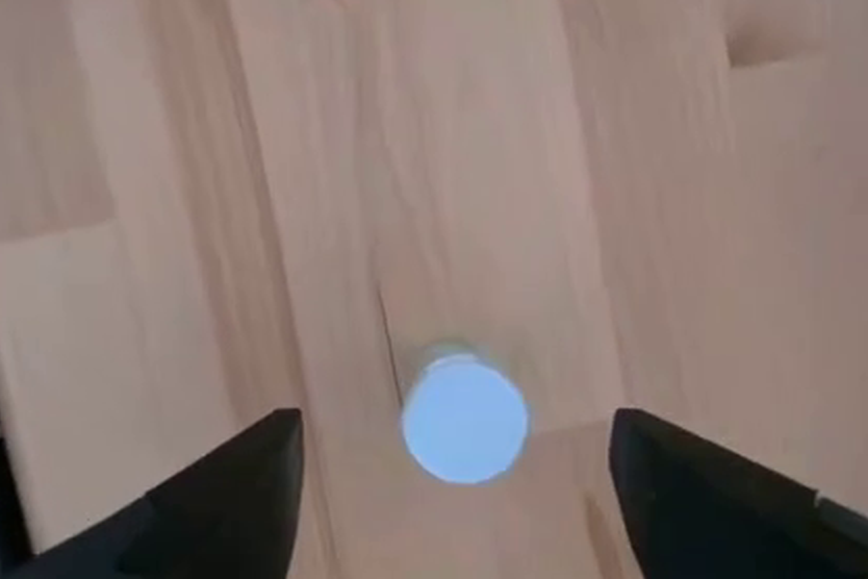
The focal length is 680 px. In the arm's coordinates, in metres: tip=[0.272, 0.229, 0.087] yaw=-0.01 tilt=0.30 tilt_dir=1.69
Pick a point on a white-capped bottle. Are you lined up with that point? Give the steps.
White-capped bottle: at (465, 417)
Where the gripper would land: (462, 405)
Gap right in the picture ≈ 0.000 m
Gap up in the picture ≈ -0.002 m
Picture right, in the arm's axes = (cos(yaw), sin(yaw)) = (cos(-0.01), sin(-0.01)) = (1.000, -0.010)
Picture up, in the arm's axes = (-sin(yaw), cos(yaw)) = (0.010, 1.000)
Move = gap right × picture right + gap up × picture up = 0.000 × (1.000, -0.010) + (-0.002) × (0.010, 1.000) = (0.000, -0.002) m
Target = tip + move = (0.272, 0.229) + (0.000, -0.002) = (0.272, 0.227) m
Length of the move = √(0.000² + (-0.002)²) = 0.002 m
Lined up (within 0.02 m)? 0.002 < 0.02, so yes
